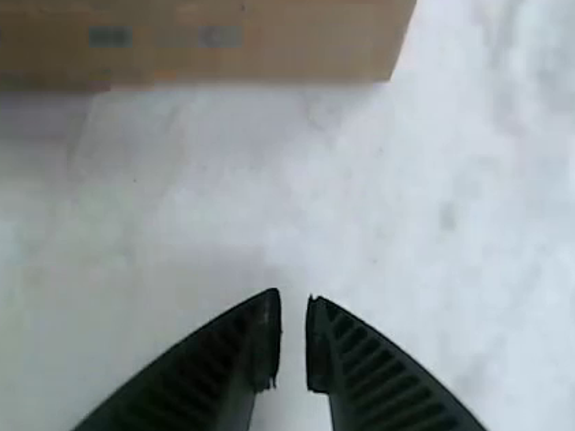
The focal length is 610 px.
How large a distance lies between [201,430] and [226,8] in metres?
0.077

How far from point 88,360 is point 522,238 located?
0.111 meters

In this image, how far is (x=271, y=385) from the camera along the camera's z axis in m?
0.128

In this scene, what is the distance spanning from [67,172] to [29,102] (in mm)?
21

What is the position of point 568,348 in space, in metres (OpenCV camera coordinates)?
(0.067, 0.032, 0.143)

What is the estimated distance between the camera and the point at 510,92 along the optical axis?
6.09 inches

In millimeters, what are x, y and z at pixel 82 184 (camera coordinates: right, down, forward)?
(-52, -8, 161)

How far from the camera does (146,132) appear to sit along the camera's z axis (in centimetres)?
16.1

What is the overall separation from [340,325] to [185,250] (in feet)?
0.166

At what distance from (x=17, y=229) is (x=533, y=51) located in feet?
0.454

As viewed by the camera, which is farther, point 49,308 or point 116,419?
point 49,308

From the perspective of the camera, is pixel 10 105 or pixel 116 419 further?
pixel 10 105

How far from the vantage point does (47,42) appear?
13.7 cm

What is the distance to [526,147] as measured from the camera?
0.499 ft

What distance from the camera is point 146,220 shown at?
158 mm

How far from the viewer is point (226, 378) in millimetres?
110

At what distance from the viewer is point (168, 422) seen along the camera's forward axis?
97mm

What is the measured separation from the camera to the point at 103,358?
15.3 centimetres

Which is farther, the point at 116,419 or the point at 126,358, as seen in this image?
the point at 126,358

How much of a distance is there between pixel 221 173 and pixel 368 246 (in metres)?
0.041

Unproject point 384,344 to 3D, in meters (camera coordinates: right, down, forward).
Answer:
(0.018, 0.025, 0.115)
